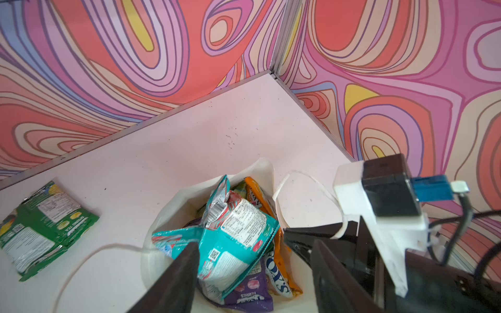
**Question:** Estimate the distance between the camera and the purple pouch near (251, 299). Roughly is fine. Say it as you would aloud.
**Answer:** Twenty-seven centimetres.

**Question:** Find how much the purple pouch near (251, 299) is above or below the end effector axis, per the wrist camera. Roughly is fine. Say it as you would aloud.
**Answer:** Twenty-three centimetres down.

